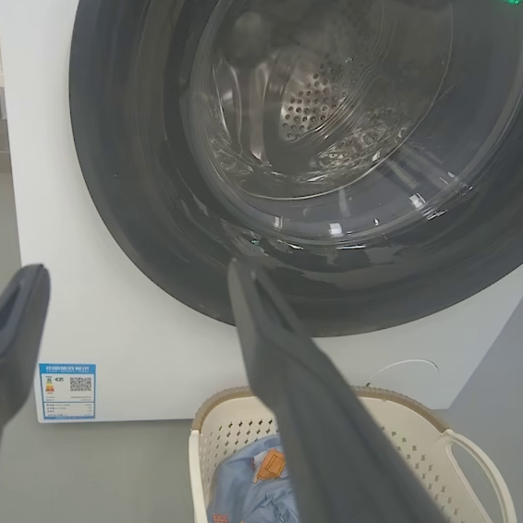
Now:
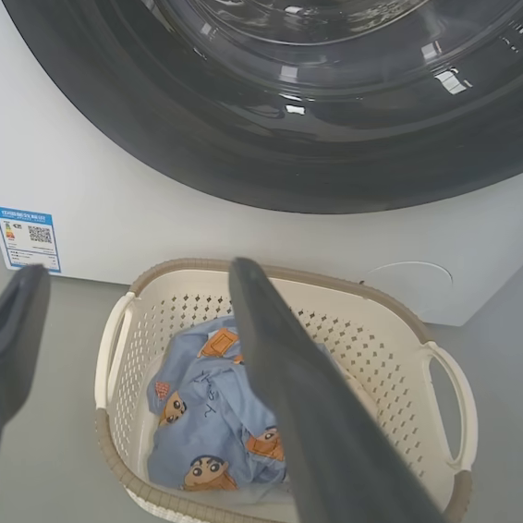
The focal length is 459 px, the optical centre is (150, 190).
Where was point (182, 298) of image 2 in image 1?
[227, 427]
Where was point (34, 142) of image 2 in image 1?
[89, 299]
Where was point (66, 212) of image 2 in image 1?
[109, 360]
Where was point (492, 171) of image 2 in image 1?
[464, 281]
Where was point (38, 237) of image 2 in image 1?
[78, 387]
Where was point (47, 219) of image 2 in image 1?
[91, 369]
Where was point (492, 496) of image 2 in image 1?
out of view
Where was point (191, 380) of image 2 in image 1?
[255, 506]
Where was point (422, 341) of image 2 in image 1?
[440, 430]
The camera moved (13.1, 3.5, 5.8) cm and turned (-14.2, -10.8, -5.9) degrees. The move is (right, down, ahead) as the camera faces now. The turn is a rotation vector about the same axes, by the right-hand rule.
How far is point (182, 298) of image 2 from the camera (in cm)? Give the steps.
In image 1: (227, 427)
Lens distortion: small
With the camera's turn undone = (227, 427) rotated by (14.2, 10.8, 5.9) degrees = (290, 314)
Parallax in x = 290 - 182 = 108 px
Pixels from centre = 290 - 150 = 140 px
Depth = (focal length * move right - pixels from centre * move ahead) / parallax = (459 * 13.1 - 140 * 5.8) / 108 = (6012.9 - 812) / 108 = 5200.9 / 108 = 48.2 cm
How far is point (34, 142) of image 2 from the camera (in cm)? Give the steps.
In image 1: (89, 299)
Lens distortion: small
With the camera's turn undone = (89, 299) rotated by (14.2, 10.8, 5.9) degrees = (172, 181)
Parallax in x = 172 - 34 = 138 px
Pixels from centre = 172 - 150 = 22 px
Depth = (focal length * move right - pixels from centre * move ahead) / parallax = (459 * 13.1 - 22 * 5.8) / 138 = (6012.9 - 127.6) / 138 = 5885.3 / 138 = 42.6 cm
